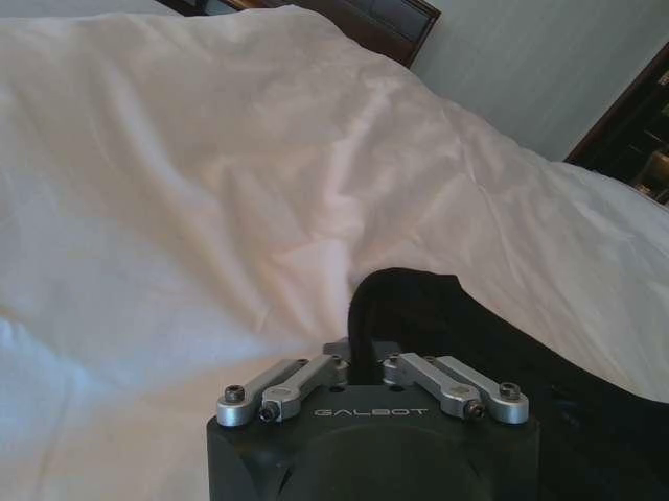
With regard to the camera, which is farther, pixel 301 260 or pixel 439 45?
pixel 439 45

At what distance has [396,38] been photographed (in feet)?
8.51

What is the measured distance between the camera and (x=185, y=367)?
0.17m

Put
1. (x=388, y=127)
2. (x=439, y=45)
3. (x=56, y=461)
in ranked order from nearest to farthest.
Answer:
(x=56, y=461) → (x=388, y=127) → (x=439, y=45)

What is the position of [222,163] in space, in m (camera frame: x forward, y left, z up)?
(0.296, 0.082, 0.067)

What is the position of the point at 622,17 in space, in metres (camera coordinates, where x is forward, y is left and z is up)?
(2.834, -1.978, 1.652)

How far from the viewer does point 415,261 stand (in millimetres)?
325

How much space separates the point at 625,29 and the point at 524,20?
704mm

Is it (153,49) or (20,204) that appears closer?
(20,204)

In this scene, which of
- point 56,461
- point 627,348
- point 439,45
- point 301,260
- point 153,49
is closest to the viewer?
point 56,461

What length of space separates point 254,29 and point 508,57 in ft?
9.85

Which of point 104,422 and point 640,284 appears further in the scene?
point 640,284

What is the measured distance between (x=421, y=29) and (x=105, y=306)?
285.5cm

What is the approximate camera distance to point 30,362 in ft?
0.48

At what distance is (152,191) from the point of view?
225 millimetres

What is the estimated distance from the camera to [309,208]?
0.32 m

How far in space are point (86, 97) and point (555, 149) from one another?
12.237 feet

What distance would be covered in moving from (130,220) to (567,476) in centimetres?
25.7

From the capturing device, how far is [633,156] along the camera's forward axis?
3.10 meters

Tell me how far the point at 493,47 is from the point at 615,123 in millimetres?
1068

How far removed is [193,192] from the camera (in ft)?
0.82

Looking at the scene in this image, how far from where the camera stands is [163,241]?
20.9cm

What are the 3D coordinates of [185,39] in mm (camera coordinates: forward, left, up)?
(419, 154, 222)
